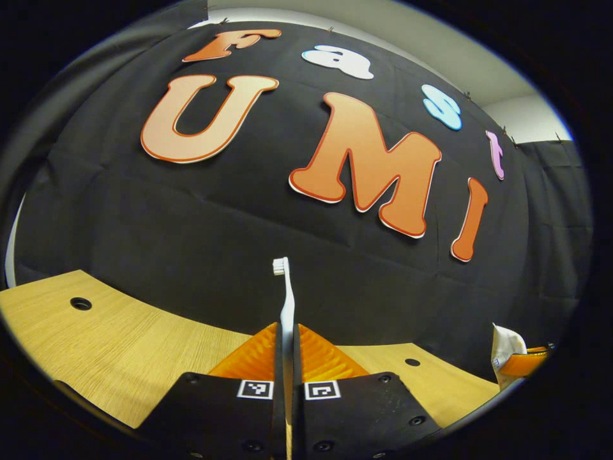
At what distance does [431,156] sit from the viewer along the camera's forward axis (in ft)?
1.578

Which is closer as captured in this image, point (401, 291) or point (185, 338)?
point (185, 338)

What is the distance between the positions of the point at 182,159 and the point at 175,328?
435mm

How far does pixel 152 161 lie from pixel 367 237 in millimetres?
550

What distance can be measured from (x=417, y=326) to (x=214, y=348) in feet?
2.037

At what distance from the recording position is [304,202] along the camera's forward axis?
1.421 feet

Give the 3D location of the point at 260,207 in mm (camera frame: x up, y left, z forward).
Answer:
(53, 95, 416)

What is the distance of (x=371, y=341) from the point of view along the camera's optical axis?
0.519 m

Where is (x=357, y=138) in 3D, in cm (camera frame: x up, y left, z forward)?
(24.7, -12.7, 43.4)

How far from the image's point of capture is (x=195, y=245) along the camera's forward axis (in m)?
0.391

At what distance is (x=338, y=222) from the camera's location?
1.487 feet

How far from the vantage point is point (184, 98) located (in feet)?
1.147

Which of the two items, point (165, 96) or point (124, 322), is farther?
point (165, 96)

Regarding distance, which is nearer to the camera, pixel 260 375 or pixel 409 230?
pixel 260 375

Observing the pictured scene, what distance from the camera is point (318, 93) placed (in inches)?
16.59

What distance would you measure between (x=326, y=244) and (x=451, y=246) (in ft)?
1.290

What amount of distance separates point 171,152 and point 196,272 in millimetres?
321

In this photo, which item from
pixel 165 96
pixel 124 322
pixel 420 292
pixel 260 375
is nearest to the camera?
pixel 260 375

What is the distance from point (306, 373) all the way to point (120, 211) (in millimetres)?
529

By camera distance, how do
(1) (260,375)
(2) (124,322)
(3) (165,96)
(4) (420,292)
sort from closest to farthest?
(1) (260,375), (2) (124,322), (3) (165,96), (4) (420,292)

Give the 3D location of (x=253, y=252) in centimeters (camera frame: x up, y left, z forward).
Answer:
(-5.3, 11.3, 42.2)

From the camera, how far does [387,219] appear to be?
0.466 metres

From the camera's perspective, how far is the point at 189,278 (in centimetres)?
39.2
